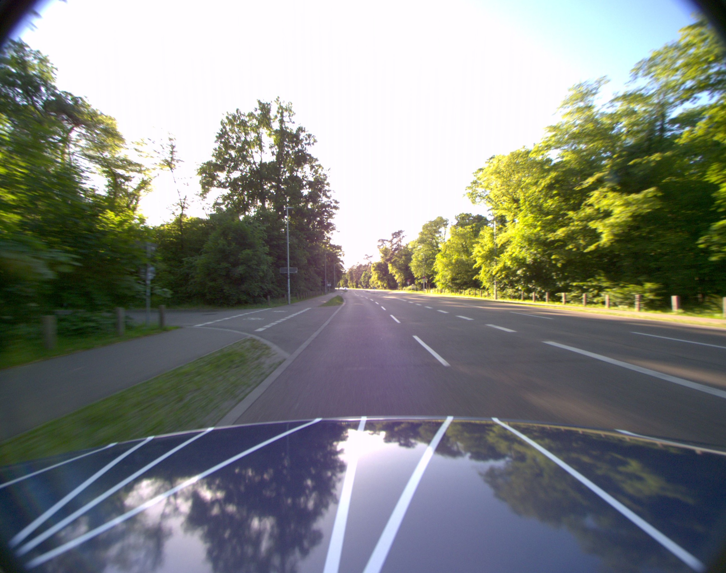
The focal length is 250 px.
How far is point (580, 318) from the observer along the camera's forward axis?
10365 millimetres

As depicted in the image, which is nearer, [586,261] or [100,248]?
[100,248]

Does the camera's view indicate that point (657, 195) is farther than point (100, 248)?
Yes

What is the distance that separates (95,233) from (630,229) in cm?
2668

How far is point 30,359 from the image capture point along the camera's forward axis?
5.52 meters

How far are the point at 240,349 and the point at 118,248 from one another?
621cm

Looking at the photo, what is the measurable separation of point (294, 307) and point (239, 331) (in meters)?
10.4

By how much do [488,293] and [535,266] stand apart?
8.60 meters

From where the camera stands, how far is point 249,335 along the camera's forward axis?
8.76 m

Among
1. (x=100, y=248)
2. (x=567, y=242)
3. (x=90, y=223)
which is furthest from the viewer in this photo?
(x=567, y=242)

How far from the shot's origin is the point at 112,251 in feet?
26.8

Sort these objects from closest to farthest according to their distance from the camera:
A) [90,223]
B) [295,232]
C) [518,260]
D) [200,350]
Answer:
[200,350]
[90,223]
[518,260]
[295,232]

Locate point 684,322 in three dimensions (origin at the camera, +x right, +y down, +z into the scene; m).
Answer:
(11.17, 1.16, 8.89)

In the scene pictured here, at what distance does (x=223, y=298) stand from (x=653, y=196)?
26.9 m

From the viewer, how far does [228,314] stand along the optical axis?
15071 mm

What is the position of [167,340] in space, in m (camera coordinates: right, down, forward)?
(-6.13, 1.59, 7.95)

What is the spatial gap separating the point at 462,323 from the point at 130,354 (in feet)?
33.7

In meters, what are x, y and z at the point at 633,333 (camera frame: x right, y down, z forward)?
(7.63, 1.26, 7.24)

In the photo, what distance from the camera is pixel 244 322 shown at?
11.5 m

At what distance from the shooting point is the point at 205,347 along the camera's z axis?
7094mm

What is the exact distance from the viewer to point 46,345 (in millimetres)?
5661

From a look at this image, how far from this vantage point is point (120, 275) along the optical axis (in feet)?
27.9

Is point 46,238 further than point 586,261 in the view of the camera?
No
